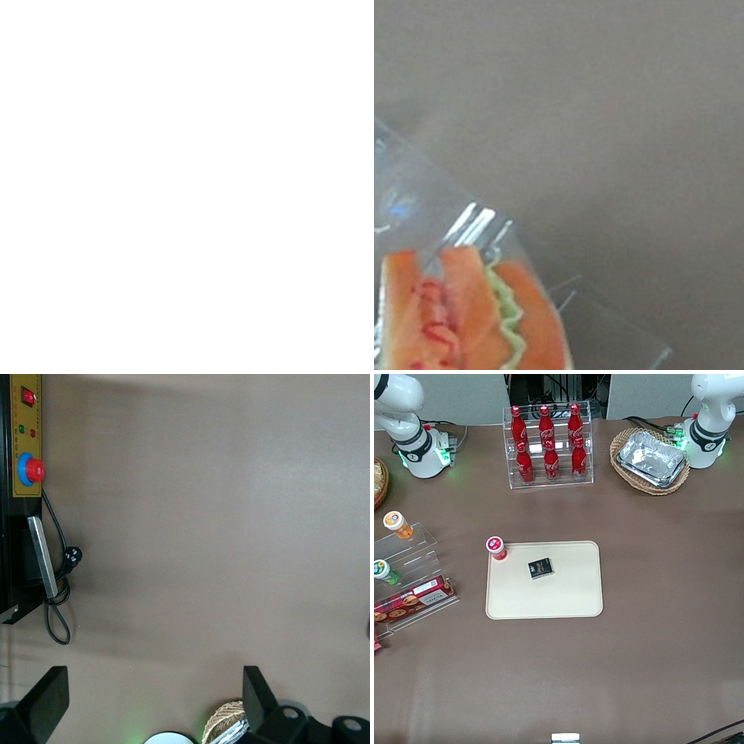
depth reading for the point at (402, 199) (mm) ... 372
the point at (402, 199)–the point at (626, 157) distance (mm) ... 124
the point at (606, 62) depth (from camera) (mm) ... 396
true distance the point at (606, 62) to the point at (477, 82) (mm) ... 72
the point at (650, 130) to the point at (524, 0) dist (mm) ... 97
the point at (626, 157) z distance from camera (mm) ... 396
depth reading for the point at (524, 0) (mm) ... 388
